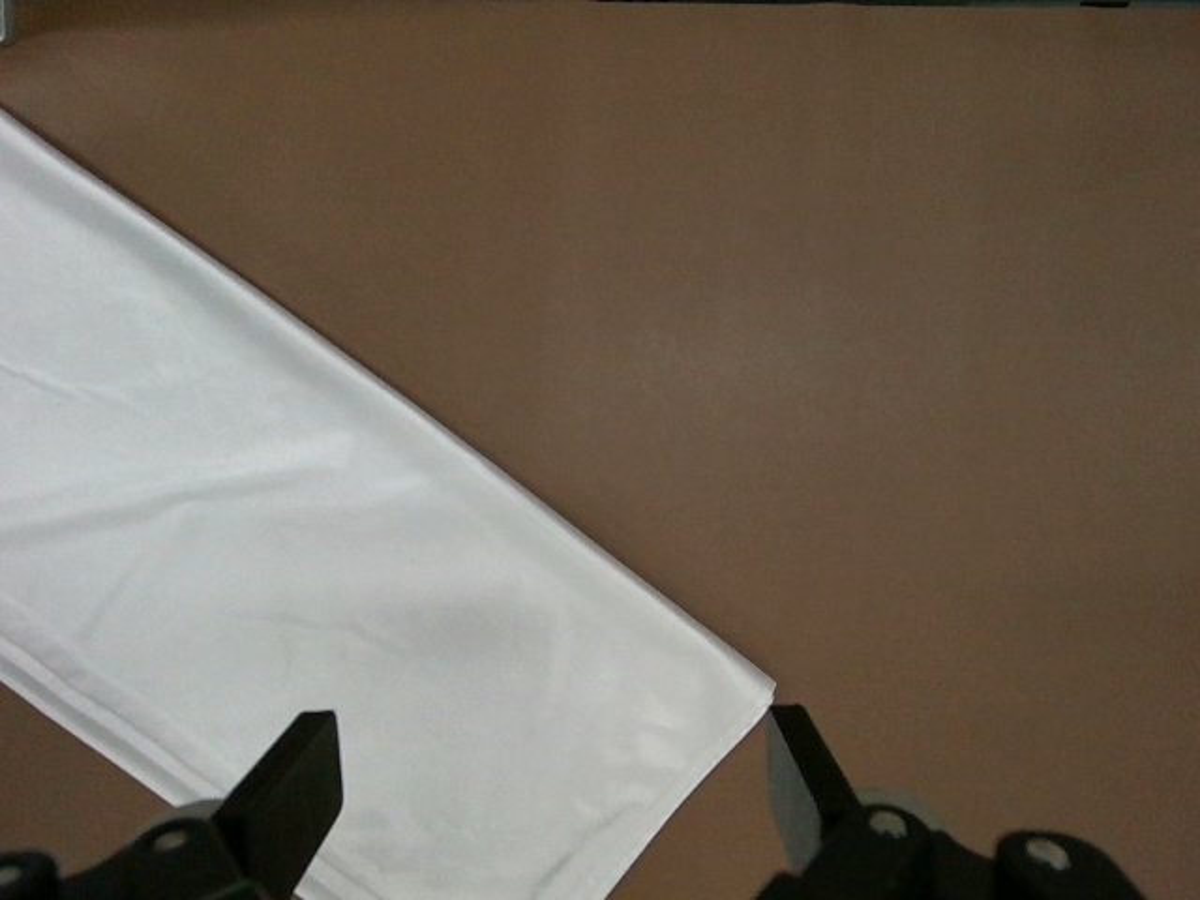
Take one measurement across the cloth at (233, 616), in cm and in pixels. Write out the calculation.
Actual span ≈ 36.3 cm
Edge pixels: (124, 767), (396, 394)
Apparent span = √((396 - 124)² + (767 - 394)²) = 462 px
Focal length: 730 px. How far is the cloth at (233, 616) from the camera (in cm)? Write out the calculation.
Distance = focal length × actual span / apparent span = 730 × 36.3 / 462 = 57.4 cm
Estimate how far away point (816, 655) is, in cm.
56.7
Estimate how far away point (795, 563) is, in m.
0.57
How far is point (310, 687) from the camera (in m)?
0.57
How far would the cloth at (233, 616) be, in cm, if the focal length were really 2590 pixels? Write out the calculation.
Distance = focal length × actual span / apparent span = 2590 × 36.3 / 462 = 203.5 cm
